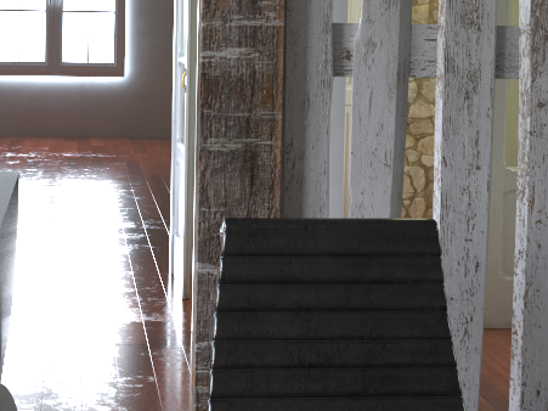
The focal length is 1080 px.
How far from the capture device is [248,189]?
2341 mm

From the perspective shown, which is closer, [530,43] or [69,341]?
[530,43]

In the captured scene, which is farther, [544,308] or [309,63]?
[544,308]

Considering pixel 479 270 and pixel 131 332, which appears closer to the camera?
pixel 479 270

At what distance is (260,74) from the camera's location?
230cm

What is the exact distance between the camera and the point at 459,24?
2408 mm

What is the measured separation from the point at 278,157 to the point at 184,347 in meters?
2.44

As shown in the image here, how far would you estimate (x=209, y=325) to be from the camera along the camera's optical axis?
2.38 m

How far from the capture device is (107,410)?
3.89m

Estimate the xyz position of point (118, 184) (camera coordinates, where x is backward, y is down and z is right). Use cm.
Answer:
(-877, -17, -127)

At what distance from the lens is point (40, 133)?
38.8 ft

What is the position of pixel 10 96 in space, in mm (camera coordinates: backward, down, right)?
(-11706, -1193, -2925)

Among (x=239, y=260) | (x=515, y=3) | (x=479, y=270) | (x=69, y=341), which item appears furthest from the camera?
(x=515, y=3)

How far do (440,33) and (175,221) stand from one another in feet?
11.4

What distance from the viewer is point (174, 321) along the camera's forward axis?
197 inches

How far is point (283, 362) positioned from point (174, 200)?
3799 millimetres

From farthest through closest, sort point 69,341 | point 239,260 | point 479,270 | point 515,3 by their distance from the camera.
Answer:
point 515,3, point 69,341, point 479,270, point 239,260

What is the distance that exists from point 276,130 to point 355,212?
268 millimetres

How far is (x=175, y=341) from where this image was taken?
4718 millimetres

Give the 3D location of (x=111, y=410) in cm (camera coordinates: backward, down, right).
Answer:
(-389, 72, -58)

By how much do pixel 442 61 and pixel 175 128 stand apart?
11.3ft

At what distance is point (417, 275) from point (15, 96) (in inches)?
401

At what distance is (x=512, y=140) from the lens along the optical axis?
821 centimetres
